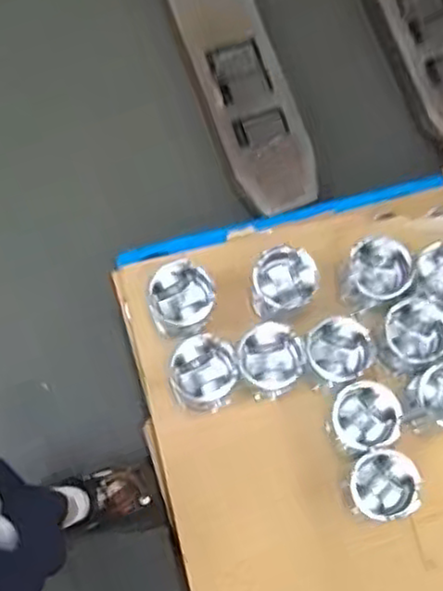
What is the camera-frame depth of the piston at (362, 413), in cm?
100.8
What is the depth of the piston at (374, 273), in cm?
104.6
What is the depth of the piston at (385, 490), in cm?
98.4
